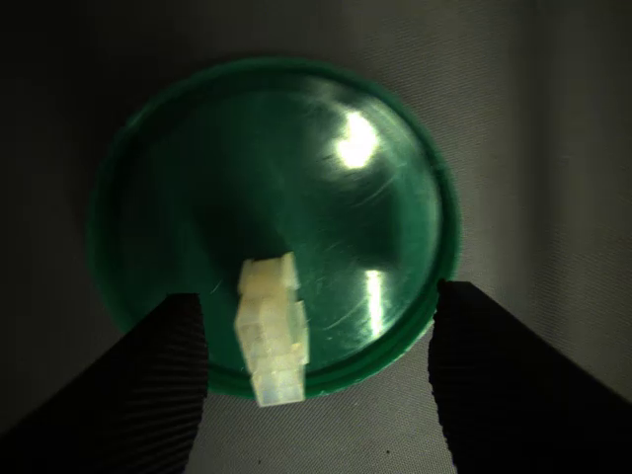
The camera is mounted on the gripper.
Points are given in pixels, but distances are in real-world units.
<question>Can you measure the spot at pixel x=1, y=414 to the spot at pixel x=281, y=42?</question>
<answer>Roughly 14.6 centimeters</answer>
<question>Find the distance between the spot at pixel x=1, y=414 and the camera.</question>
<answer>Roughly 19.3 centimeters</answer>
<question>Find the distance between the spot at pixel x=281, y=42 and the camera.</question>
<answer>Roughly 15.4 centimeters</answer>
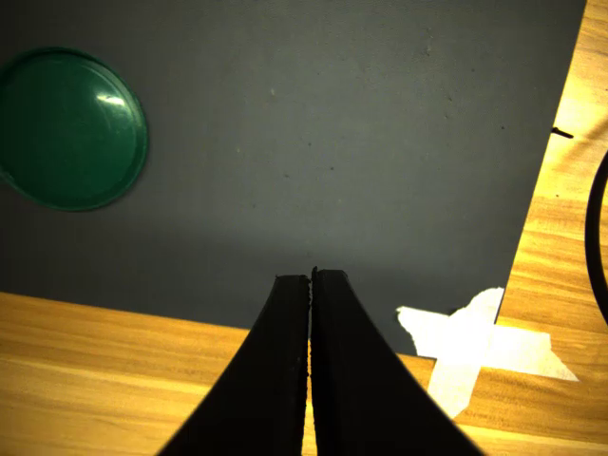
<question>Can you measure the spot at pixel x=427, y=291 to the green lid at x=68, y=129?</question>
<answer>Roughly 22.2 centimeters</answer>
<question>Find the distance between the spot at pixel x=294, y=239 and the camera.</question>
<answer>Roughly 33.9 centimeters</answer>
<question>Find the distance between the green lid at x=68, y=129 and the camera.</question>
<answer>Roughly 31.0 centimeters</answer>
